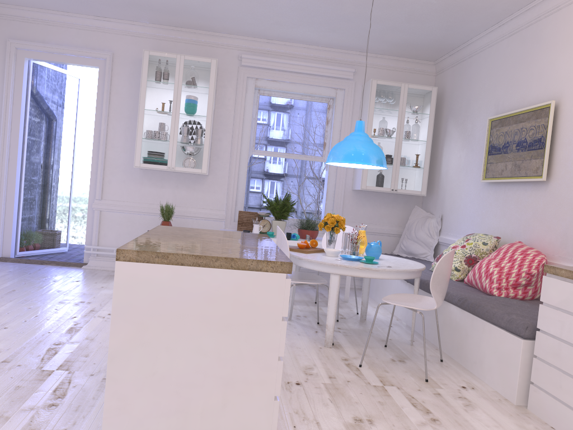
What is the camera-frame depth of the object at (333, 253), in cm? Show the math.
Edge pixels: (323, 249), (341, 251)
True size parallel to the image plane ≈ 14.5 cm
Size in the image = sqrt((341 - 323)^2 + (251 - 249)^2) = 18 px
Focal length ≈ 500 px
Depth = focal length * true size / size in the image = 500 * 14.5 / 18 = 402.8 cm
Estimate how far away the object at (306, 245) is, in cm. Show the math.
Edge pixels: (297, 245), (318, 243)
True size parallel to the image plane ≈ 17.9 cm
Size in the image = sqrt((318 - 297)^2 + (245 - 243)^2) = 21 px
Depth = focal length * true size / size in the image = 500 * 17.9 / 21 = 426.2 cm
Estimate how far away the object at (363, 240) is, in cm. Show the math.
Edge pixels: (361, 224), (362, 255)
True size parallel to the image plane ≈ 27.1 cm
Size in the image = sqrt((362 - 361)^2 + (255 - 224)^2) = 31 px
Depth = focal length * true size / size in the image = 500 * 27.1 / 31 = 437.1 cm
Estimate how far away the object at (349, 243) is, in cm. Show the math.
Edge pixels: (349, 232), (349, 254)
True size parallel to the image plane ≈ 19.3 cm
Size in the image = 254 - 232 = 22 px
Depth = focal length * true size / size in the image = 500 * 19.3 / 22 = 438.6 cm
